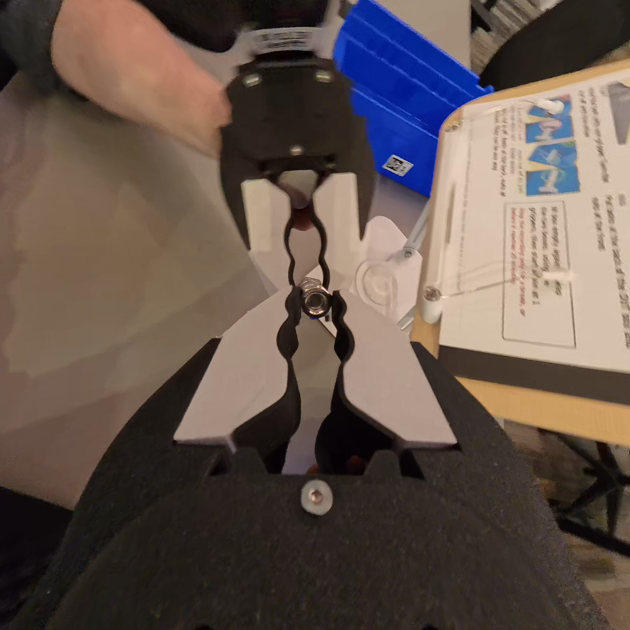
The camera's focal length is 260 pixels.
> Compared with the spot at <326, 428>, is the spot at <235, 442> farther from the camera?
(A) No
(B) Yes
A
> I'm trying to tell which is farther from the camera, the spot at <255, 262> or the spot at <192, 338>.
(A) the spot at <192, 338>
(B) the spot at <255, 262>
A
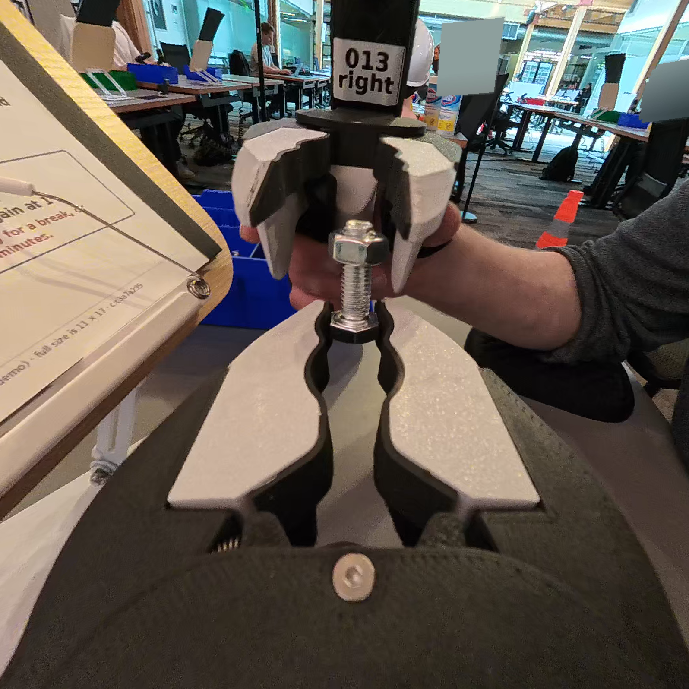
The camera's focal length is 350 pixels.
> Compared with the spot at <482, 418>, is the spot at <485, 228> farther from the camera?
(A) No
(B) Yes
B
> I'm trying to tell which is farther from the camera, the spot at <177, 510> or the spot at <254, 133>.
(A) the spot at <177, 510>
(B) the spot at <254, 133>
B
